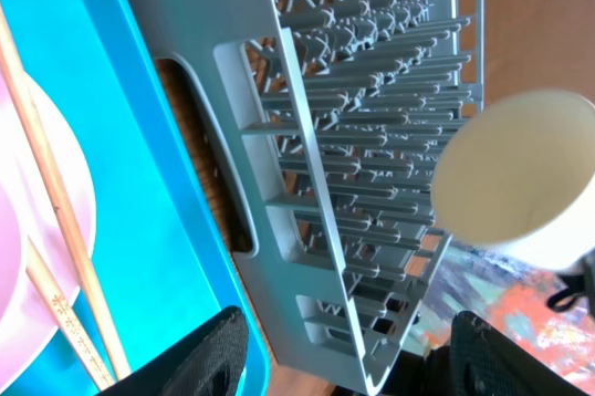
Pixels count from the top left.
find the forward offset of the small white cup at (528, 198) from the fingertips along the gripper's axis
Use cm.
Looks like 6.2 centimeters.
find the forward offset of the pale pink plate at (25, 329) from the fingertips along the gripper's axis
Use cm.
Looks like 5.0 centimeters.
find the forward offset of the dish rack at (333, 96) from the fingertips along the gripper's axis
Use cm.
Looks like 18.4 centimeters.
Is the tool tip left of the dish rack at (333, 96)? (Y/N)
N
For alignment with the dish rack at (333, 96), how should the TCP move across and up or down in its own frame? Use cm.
Shift 1.1 centimeters to the left and 2.5 centimeters up.
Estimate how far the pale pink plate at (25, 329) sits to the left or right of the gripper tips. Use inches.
From here, 5.9 inches to the left.
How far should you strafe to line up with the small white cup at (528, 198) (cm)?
About 7.4 centimeters to the right.
